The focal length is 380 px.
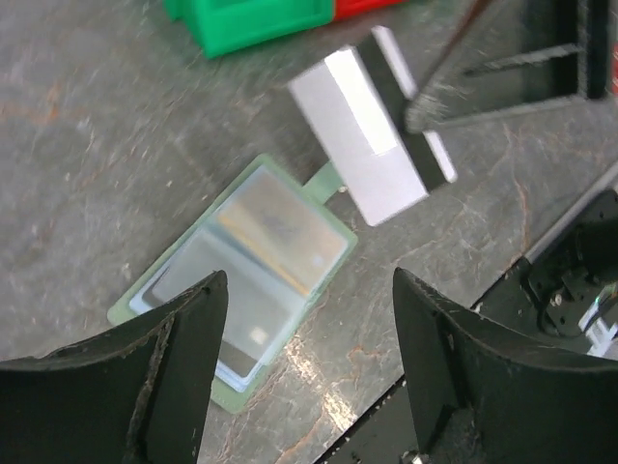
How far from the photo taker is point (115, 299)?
239mm

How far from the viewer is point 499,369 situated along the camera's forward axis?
66 millimetres

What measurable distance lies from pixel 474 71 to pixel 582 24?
4.5 cm

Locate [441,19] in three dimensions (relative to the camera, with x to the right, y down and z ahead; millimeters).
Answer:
(142, -239, 420)

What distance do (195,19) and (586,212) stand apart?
0.434m

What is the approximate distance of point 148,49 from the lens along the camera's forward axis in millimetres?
288

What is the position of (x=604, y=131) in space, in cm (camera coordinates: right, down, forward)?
(37.4, -13.0, 48.2)

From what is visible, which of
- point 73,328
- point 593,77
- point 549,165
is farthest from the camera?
point 549,165

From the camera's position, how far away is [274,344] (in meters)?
0.261

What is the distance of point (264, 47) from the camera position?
32.6 cm

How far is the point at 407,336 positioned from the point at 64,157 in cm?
24.7

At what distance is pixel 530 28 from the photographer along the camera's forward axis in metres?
0.175

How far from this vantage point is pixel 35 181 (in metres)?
0.239

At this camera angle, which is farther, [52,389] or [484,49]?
[484,49]

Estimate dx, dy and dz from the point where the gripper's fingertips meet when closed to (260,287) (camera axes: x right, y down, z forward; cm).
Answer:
(-3.6, 1.9, 11.7)

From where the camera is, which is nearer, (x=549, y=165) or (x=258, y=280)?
(x=258, y=280)

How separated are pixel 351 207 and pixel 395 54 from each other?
0.493ft

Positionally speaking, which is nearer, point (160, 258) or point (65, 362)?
point (65, 362)

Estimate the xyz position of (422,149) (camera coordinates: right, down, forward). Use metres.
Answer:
(0.056, -0.044, 0.197)

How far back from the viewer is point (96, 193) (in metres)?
0.250

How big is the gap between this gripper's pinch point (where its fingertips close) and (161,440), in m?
0.077

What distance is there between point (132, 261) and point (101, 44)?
164 mm

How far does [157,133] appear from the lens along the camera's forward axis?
27.5 centimetres

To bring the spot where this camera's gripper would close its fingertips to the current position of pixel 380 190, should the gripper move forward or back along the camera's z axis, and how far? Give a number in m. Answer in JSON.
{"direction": "forward", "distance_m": 0.053}

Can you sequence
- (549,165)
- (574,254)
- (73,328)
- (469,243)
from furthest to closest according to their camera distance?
(549,165)
(574,254)
(469,243)
(73,328)

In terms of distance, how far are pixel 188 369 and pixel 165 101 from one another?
239 mm

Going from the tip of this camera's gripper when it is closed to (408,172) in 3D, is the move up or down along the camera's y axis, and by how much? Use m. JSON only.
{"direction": "up", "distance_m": 0.052}
